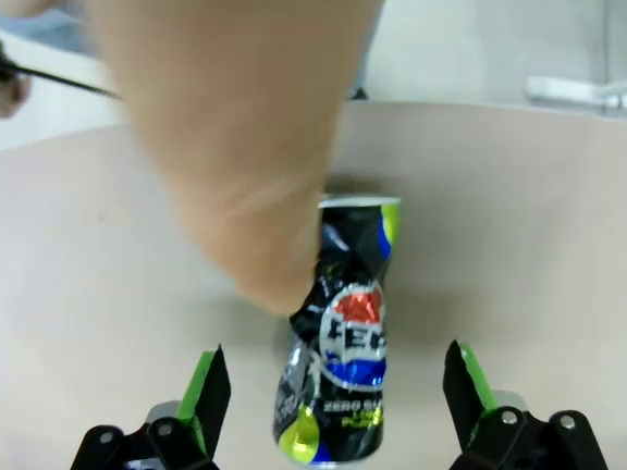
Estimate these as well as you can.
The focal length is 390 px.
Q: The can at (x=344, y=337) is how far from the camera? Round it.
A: It's about 0.14 m away.
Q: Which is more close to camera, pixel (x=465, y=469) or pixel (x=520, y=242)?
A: It's pixel (x=465, y=469).
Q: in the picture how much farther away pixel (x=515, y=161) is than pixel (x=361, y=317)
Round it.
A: That's about 0.03 m.
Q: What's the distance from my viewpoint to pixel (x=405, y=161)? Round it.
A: 0.17 m, roughly.
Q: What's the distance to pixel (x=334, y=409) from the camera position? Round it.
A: 0.14 m.
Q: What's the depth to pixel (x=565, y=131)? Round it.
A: About 0.16 m from the camera.
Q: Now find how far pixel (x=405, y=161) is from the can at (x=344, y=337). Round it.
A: Roughly 0.08 m.
